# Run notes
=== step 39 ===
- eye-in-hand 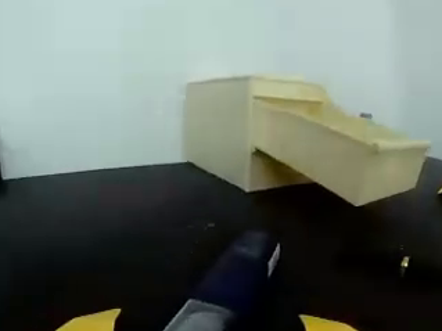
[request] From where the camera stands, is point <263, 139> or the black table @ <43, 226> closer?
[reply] black table @ <43, 226>
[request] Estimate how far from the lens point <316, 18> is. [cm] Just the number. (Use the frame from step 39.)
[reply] 63.9
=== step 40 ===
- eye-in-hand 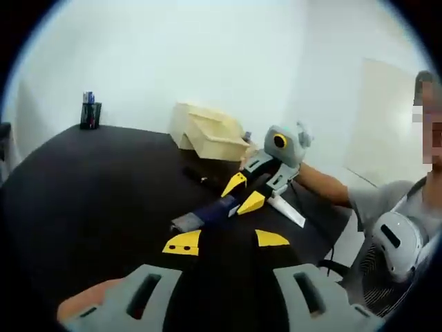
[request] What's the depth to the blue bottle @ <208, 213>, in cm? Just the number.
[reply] 17.4
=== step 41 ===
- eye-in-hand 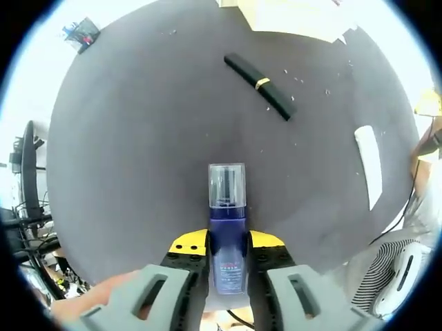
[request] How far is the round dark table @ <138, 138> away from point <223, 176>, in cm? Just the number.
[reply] 10.1
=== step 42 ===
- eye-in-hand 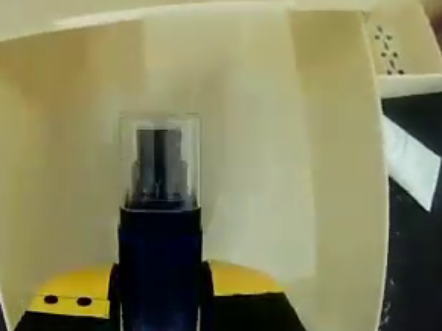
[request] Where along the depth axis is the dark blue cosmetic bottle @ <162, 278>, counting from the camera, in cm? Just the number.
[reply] 9.9
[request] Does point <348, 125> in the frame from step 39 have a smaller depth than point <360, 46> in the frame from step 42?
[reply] Nope.
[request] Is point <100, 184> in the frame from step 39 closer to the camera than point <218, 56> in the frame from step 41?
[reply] Nope.
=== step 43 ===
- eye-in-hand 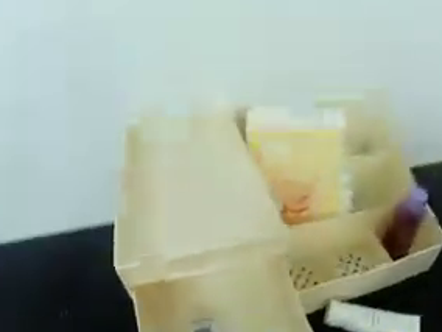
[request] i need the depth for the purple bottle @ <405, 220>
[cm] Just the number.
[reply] 33.8
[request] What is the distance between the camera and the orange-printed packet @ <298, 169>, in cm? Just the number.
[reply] 36.8
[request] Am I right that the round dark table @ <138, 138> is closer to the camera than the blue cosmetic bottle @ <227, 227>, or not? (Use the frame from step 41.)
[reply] Nope.
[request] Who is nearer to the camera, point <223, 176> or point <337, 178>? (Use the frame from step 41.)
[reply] point <223, 176>
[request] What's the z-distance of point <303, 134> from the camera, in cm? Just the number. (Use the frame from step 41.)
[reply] 13.0
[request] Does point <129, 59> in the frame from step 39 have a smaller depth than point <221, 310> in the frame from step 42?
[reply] Nope.
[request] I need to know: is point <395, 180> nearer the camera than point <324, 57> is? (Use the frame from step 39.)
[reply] Yep.
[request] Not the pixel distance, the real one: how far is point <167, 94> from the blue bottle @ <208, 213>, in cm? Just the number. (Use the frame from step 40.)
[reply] 57.5
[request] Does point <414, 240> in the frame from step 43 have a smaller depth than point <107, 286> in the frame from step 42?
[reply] Nope.
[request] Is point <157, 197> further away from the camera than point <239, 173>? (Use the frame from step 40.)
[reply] Nope.
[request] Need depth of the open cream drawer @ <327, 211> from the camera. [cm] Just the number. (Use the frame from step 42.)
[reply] 13.5
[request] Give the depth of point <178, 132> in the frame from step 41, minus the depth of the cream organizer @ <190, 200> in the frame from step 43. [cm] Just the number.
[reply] -15.0
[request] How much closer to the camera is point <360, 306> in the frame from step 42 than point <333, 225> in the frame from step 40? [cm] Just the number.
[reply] 17.4
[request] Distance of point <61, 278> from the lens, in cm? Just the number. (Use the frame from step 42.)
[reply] 9.0
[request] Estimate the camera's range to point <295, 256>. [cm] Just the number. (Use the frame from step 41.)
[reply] 12.1
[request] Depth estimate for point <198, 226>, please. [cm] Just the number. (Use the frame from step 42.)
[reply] 10.0
